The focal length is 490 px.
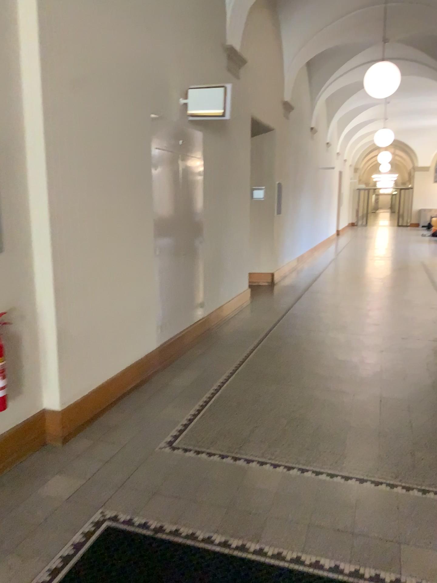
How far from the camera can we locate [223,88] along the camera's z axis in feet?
14.8

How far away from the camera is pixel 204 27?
4938mm

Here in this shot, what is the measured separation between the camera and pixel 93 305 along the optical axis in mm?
3387

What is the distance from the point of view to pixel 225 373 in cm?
431

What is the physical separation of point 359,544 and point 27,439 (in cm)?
192

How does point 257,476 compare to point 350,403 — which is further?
point 350,403

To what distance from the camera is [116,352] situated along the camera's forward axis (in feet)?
12.2

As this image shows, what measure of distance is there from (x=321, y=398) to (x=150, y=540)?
191 cm

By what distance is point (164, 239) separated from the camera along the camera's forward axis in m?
4.34

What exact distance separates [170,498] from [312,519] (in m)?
0.71

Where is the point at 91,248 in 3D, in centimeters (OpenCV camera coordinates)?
(-86, -25, 332)

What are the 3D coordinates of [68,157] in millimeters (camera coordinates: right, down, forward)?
(-932, -798, 3041)

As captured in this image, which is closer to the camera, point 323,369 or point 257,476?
point 257,476

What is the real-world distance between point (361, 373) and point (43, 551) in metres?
3.01

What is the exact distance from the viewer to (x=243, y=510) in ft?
7.84

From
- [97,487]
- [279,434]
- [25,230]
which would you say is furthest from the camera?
[279,434]

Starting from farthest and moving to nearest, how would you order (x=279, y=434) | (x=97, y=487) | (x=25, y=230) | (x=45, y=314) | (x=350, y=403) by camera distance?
1. (x=350, y=403)
2. (x=279, y=434)
3. (x=45, y=314)
4. (x=25, y=230)
5. (x=97, y=487)

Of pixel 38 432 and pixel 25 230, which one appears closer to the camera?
pixel 25 230

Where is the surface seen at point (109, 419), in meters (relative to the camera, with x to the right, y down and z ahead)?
(-0.76, 0.94, 3.40)

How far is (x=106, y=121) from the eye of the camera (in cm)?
339

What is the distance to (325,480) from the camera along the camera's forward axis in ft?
8.71

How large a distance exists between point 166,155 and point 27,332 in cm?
216

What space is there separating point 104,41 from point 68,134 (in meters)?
0.76
